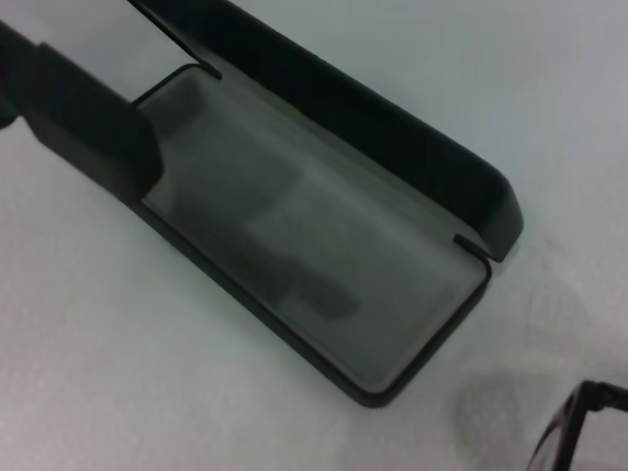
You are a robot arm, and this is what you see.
Input: camera to the spot at (471, 283) distance pls
Measure in cm. Number only.
Output: 23.9
Input: what is distance of the spot at (300, 213) to the camera
Measure in cm. Number only.
Output: 26.0
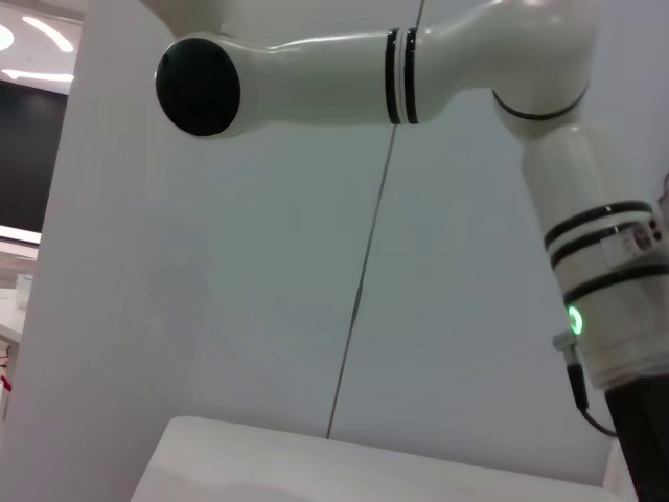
Input: camera to the spot at (378, 438) distance pls
Measure in cm. Number only.
Output: 78.1
Input: what is distance of the spot at (38, 46) to the camera
Measure in cm. Number only.
Output: 365.4
